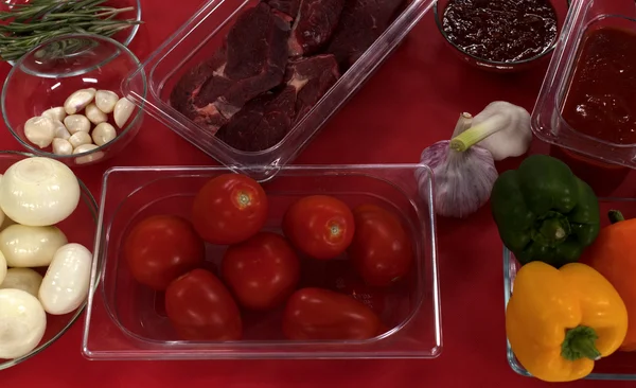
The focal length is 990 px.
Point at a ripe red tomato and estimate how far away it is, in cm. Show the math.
Position in the image: (328, 316)
Edge pixels: (284, 312), (380, 322)
Size in the image = √((380 − 284)² + (322 − 312)²) = 97 px
Real size ≈ 7.3 cm
Distance = focal length × real size / size in the image = 990 × 7.3 / 97 = 74.5 cm
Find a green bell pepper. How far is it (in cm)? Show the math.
Position in the image: (545, 211)
Edge pixels: (506, 172), (582, 251)
Size in the image = √((582 − 506)² + (251 − 172)²) = 110 px
Real size ≈ 8.4 cm
Distance = focal length × real size / size in the image = 990 × 8.4 / 110 = 75.6 cm
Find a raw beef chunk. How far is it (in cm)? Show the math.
Position in the image: (281, 105)
Edge pixels: (230, 145), (335, 59)
Size in the image = √((335 − 230)² + (145 − 59)²) = 136 px
Real size ≈ 11.6 cm
Distance = focal length × real size / size in the image = 990 × 11.6 / 136 = 84.4 cm
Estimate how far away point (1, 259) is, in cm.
76.5
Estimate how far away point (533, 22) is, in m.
0.878
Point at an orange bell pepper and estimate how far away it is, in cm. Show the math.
Position in the image: (563, 320)
Edge pixels: (506, 312), (626, 329)
Size in the image = √((626 − 506)² + (329 − 312)²) = 121 px
Real size ≈ 8.7 cm
Distance = focal length × real size / size in the image = 990 × 8.7 / 121 = 71.2 cm
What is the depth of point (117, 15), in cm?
95.6
